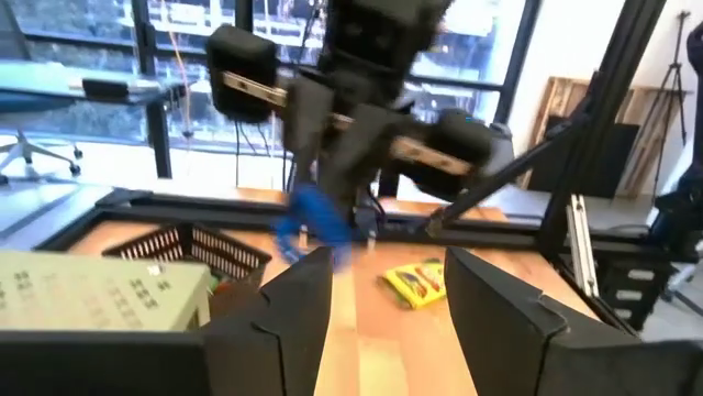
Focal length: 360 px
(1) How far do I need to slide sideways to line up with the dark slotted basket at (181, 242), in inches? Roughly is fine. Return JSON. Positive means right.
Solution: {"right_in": -10}
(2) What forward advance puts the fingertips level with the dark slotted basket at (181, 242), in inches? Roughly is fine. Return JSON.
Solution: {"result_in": 13}
